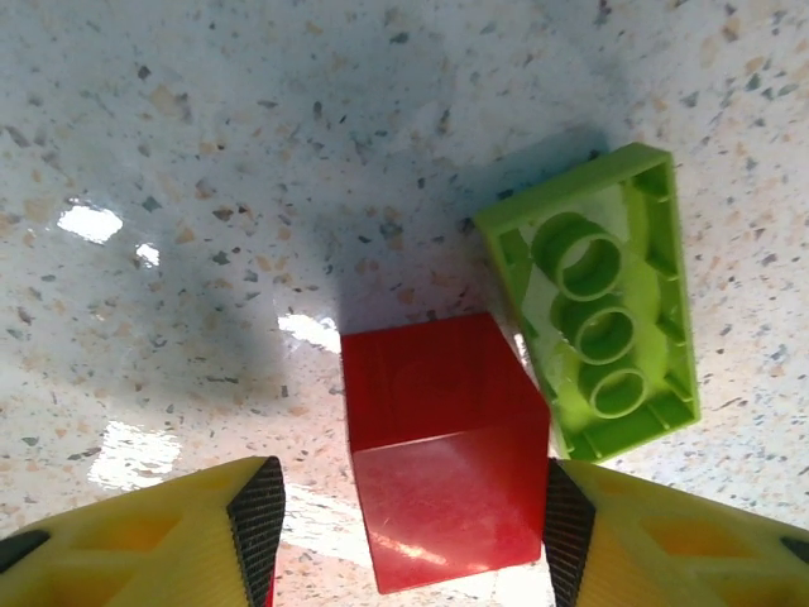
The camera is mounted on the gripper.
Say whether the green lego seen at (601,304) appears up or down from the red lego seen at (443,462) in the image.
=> Up
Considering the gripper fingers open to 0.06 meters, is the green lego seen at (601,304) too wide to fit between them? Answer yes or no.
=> No
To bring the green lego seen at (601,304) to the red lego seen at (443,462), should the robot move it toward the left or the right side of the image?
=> Left
